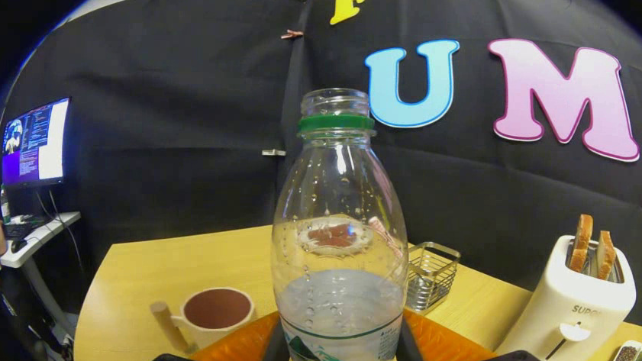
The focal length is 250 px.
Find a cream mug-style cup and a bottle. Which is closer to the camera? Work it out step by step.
Cream mug-style cup: at (217, 313), depth ≈ 23.2 cm
Bottle: at (339, 253), depth ≈ 9.2 cm
Depths: 9.2 < 23.2
Closer to the camera: bottle
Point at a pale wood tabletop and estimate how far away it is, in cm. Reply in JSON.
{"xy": [154, 269], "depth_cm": 39.2}
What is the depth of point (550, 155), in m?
0.353
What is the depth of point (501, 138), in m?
0.431
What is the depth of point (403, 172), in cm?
65.5
